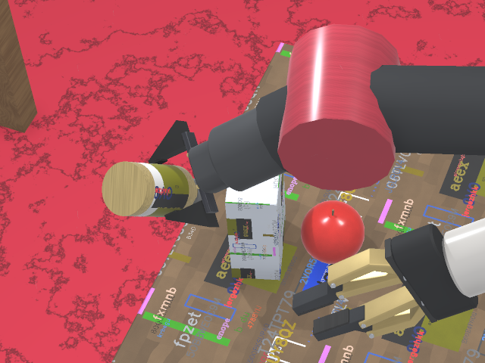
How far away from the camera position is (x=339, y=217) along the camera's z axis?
1.597 metres

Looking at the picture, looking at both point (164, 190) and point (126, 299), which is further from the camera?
point (126, 299)

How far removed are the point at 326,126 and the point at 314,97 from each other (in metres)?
0.033

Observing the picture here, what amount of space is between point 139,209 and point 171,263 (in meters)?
0.362

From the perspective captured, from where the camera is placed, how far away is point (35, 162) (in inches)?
110.52

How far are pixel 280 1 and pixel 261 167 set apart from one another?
1835 mm

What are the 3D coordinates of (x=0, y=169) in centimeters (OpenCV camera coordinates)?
(-51.7, -2.7, 280.2)

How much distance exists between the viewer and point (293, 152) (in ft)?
4.033

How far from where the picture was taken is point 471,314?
5.213 feet

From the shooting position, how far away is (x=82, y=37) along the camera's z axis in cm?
302.6

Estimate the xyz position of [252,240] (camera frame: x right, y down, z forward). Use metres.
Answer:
(0.012, 0.070, 1.566)

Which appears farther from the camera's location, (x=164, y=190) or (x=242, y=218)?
(x=242, y=218)

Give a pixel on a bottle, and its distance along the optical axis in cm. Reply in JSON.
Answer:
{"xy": [148, 189], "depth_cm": 129.8}

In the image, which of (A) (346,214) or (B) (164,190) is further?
(A) (346,214)

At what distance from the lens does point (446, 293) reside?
43.29 inches

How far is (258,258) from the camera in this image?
5.238 feet

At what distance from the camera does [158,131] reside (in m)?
2.844

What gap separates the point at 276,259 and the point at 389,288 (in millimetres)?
147
